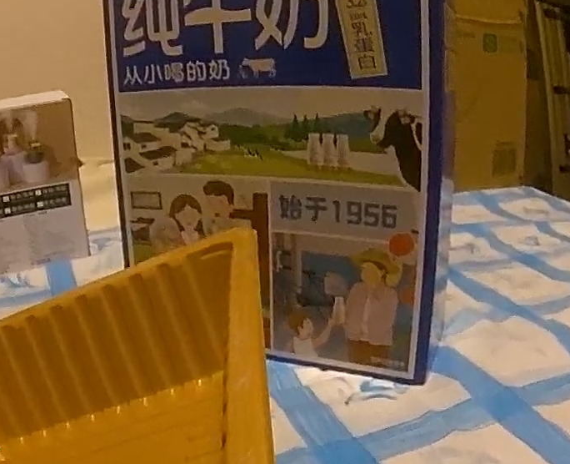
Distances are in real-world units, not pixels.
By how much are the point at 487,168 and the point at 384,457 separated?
0.724 metres

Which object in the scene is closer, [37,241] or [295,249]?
[295,249]

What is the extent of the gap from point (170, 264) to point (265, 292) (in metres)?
0.134

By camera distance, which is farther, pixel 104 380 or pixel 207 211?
pixel 207 211

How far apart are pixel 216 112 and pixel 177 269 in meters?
0.143

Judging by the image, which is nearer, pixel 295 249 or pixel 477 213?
pixel 295 249

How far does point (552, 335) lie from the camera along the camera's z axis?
1.501 feet

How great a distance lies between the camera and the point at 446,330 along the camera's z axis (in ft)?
1.517

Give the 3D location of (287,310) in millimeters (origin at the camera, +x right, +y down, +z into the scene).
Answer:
(1, 52, 413)

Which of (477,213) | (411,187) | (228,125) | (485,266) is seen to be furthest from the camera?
(477,213)

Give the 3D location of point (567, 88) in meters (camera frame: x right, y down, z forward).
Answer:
(0.694, -0.381, 1.410)

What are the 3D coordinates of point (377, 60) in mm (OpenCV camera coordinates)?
(54, -100, 351)

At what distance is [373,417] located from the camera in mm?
352

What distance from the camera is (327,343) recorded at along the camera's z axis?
1.332 feet

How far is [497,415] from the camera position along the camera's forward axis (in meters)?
0.352

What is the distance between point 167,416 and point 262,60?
0.721ft

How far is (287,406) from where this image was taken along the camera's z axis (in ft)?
1.192

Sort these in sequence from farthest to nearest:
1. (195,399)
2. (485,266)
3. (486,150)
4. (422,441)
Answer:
(486,150)
(485,266)
(422,441)
(195,399)

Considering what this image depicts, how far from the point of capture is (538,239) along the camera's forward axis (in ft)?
2.337

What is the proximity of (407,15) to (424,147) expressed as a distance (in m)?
0.077

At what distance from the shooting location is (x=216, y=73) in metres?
0.389

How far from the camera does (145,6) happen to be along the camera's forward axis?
393mm

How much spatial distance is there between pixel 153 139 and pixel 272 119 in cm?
8.7
